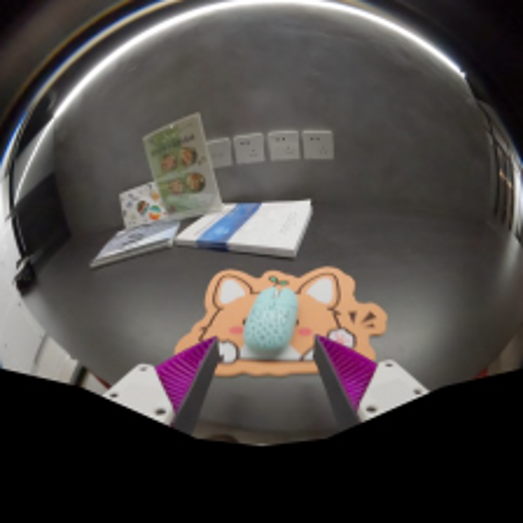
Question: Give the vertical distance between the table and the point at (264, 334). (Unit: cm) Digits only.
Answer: 3.1

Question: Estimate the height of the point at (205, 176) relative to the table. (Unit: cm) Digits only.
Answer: 13.5

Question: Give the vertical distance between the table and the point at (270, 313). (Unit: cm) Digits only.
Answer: 3.7

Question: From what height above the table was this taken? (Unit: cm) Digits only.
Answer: 21.9

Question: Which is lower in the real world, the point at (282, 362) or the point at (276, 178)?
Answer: point at (282, 362)

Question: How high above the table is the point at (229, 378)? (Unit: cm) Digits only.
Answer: 0.0

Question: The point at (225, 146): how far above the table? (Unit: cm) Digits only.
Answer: 21.3

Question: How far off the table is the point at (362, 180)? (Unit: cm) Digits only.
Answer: 7.7

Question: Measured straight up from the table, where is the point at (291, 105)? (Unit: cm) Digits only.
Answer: 32.1

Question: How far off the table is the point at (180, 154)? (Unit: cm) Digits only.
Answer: 22.0

